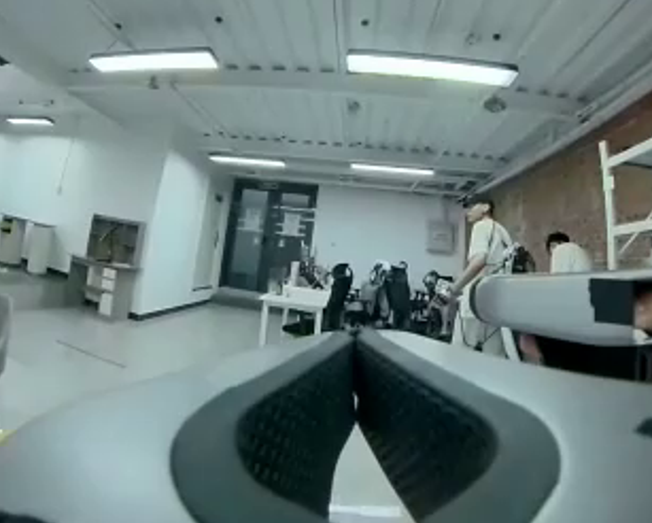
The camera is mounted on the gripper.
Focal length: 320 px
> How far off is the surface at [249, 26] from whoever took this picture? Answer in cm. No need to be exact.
207 cm
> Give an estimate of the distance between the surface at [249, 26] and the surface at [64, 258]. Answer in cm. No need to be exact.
408 cm
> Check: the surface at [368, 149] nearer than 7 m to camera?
yep
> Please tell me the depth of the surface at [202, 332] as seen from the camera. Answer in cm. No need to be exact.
412 cm
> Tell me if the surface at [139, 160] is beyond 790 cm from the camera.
nope
